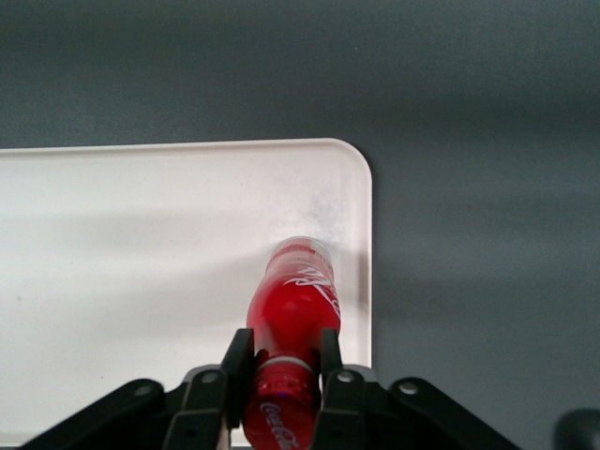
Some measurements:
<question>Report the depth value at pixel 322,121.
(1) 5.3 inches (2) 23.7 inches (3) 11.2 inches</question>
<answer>(3)</answer>
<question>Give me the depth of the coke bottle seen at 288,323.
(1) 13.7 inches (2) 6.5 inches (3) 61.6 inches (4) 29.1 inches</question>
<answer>(2)</answer>
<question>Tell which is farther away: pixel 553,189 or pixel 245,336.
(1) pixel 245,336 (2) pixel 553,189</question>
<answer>(2)</answer>
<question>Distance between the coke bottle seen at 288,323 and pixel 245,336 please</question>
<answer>1.1 inches.</answer>
